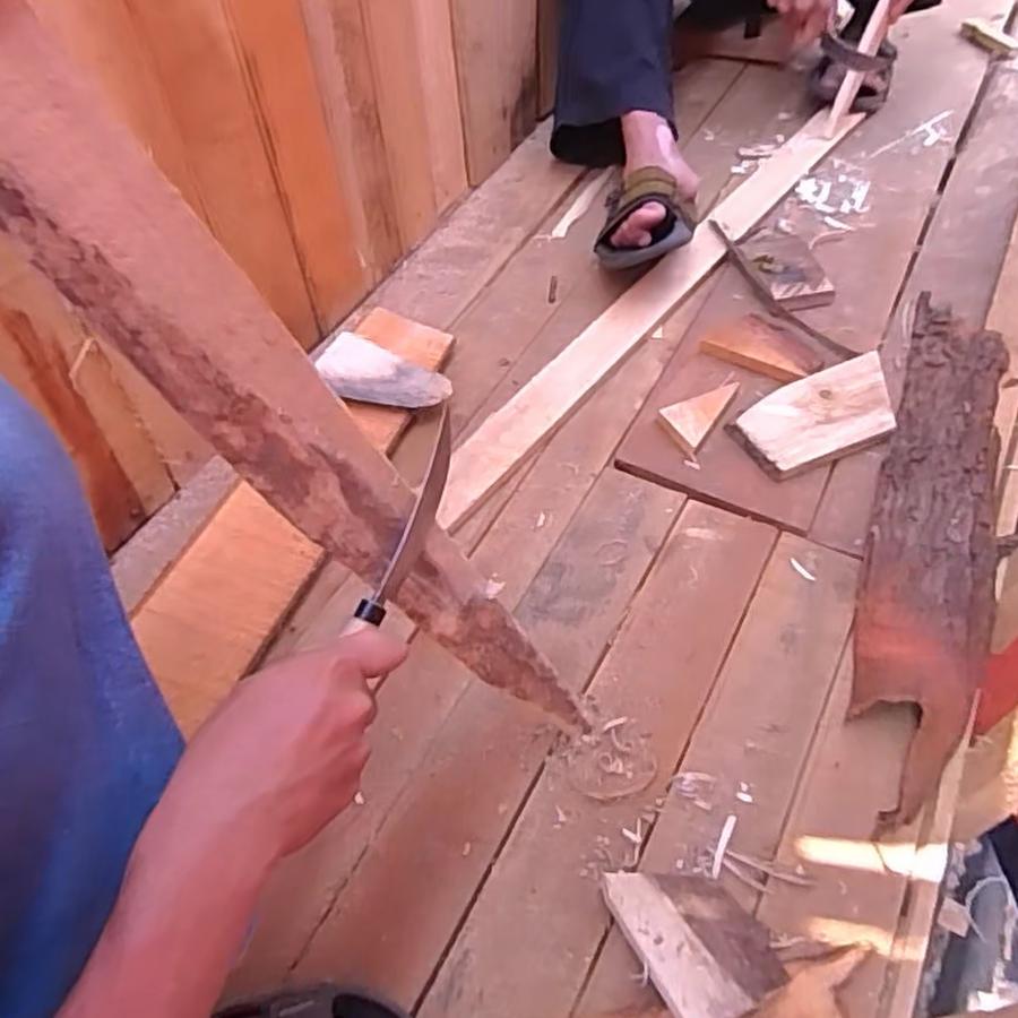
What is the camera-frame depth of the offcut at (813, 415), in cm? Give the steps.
Edges: (737, 441), (885, 381)
True span parallel to the image plane ≈ 16.1 cm
Apparent span = sqrt((885 - 737)^2 + (441 - 381)^2) = 160 px
Focal length ≈ 800 px
Depth = focal length * true span / apparent span = 800 * 16.1 / 160 = 80.5 cm
